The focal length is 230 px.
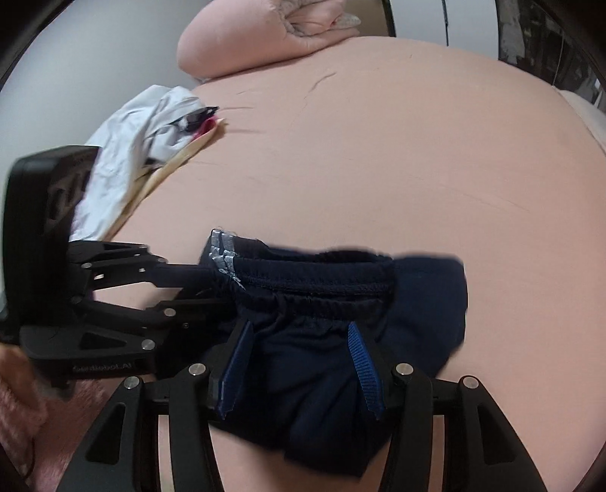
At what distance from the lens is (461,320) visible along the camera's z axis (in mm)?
118

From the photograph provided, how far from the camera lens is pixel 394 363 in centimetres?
8.2

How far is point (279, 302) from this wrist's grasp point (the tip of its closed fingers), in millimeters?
28

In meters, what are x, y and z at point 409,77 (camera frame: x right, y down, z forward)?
(0.243, -0.419, 0.366)

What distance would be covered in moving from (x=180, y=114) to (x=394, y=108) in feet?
1.220

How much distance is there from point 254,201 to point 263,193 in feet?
0.049

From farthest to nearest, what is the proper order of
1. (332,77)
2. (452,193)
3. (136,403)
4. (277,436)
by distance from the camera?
(332,77) → (452,193) → (277,436) → (136,403)

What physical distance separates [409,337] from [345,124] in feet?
1.001

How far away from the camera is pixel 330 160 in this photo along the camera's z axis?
26.4cm

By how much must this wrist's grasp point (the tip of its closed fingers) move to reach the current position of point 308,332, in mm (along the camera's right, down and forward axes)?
(2, 9, 14)

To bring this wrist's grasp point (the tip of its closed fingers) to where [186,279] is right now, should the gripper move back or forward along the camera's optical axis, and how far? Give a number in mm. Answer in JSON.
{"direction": "forward", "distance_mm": 28}

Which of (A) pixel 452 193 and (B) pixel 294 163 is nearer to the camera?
(A) pixel 452 193

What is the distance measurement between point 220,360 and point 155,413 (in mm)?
36

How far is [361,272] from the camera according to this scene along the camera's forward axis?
0.144 metres

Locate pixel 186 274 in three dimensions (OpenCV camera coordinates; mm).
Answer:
(-85, 10, 156)

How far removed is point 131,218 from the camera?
1.066 feet

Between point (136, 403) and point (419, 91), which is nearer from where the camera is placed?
point (136, 403)

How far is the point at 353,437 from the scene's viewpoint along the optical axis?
0.103 m

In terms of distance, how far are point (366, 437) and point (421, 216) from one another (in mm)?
185

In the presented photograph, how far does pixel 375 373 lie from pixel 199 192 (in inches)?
12.66

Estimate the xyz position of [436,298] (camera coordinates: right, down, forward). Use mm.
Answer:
(82, 23, 126)

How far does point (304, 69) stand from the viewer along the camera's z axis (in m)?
0.526

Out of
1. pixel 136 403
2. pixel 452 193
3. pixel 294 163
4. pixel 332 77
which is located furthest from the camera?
pixel 332 77

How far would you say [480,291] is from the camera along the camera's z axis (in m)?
0.147

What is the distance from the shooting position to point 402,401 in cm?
6.3

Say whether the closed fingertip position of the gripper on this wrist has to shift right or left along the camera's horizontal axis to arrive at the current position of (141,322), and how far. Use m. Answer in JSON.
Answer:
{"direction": "left", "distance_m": 0.101}

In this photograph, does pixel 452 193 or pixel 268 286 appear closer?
pixel 268 286
